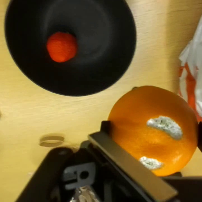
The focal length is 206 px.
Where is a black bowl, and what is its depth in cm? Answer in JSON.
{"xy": [100, 63], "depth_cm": 35.2}
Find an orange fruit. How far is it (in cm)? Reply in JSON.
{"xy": [152, 130], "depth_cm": 13.9}
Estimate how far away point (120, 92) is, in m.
0.415
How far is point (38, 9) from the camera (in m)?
0.297
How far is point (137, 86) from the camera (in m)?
0.408
